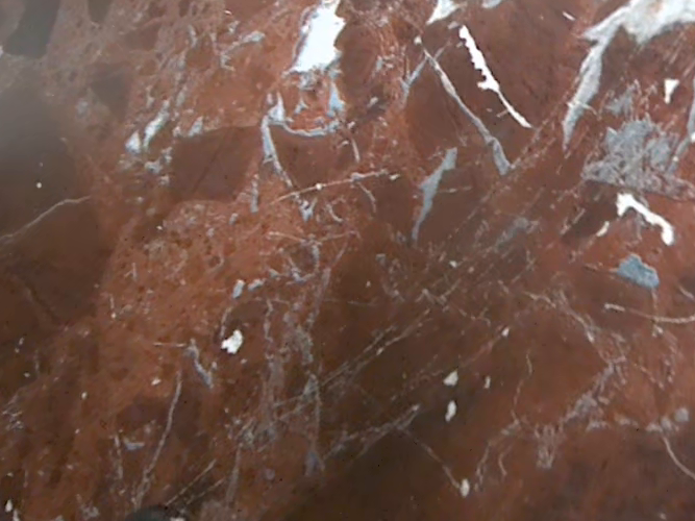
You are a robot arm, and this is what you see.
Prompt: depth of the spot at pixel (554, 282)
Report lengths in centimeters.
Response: 14.6 centimeters.

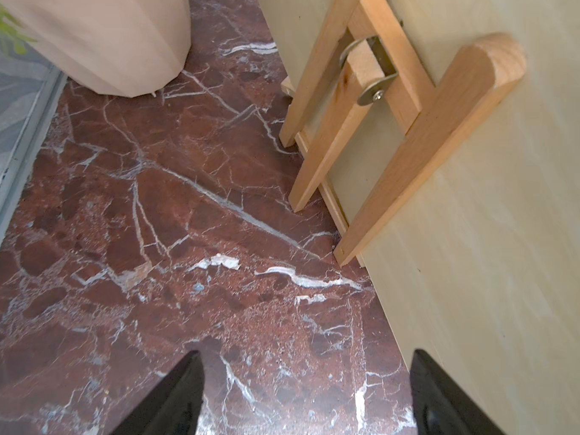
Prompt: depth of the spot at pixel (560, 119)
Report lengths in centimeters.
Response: 8.5 centimeters.

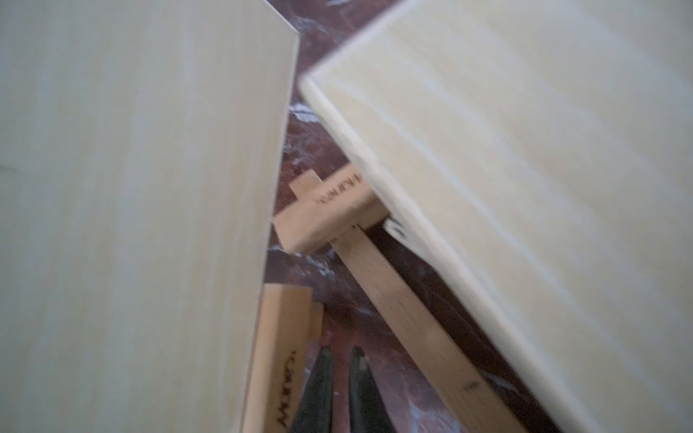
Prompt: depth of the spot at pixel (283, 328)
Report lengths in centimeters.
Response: 10.0 centimeters.

